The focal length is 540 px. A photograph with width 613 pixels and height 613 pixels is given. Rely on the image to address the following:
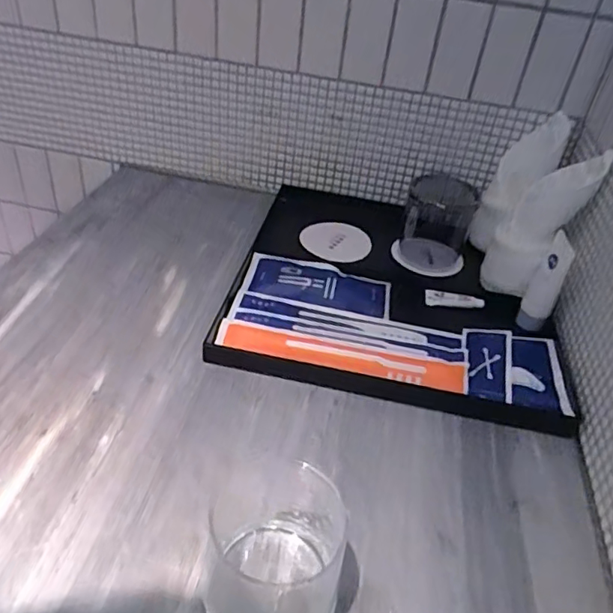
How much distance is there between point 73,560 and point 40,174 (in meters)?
0.583

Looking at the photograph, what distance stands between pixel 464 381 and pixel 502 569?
0.518 feet

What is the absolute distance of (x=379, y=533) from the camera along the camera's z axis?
35.8cm

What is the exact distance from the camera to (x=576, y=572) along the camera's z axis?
0.351m

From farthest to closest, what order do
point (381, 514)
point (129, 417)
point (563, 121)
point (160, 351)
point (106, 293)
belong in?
point (563, 121) → point (106, 293) → point (160, 351) → point (129, 417) → point (381, 514)

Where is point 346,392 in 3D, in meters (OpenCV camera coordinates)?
(0.034, 0.072, 0.455)

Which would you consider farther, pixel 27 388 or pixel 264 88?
pixel 264 88

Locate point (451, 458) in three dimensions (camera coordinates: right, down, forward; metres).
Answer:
(0.110, 0.115, 0.413)

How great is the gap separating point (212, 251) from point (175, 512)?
0.306 m

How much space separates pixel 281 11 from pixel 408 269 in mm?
299

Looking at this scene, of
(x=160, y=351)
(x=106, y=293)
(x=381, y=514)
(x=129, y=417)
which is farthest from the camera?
(x=106, y=293)

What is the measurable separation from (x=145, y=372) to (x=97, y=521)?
0.129 m

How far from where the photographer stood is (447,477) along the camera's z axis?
1.307 ft

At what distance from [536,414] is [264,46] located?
1.476 ft

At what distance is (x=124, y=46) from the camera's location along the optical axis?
0.616 metres

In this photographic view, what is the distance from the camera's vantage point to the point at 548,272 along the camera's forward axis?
1.658 ft

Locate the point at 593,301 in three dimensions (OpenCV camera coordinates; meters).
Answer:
(0.261, -0.004, 0.495)

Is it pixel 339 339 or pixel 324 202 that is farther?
pixel 324 202

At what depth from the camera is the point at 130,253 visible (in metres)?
0.567

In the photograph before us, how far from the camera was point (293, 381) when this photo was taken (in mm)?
457

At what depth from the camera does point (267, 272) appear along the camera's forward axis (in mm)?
547

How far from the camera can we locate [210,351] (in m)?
0.458

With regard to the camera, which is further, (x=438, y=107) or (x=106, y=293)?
(x=438, y=107)
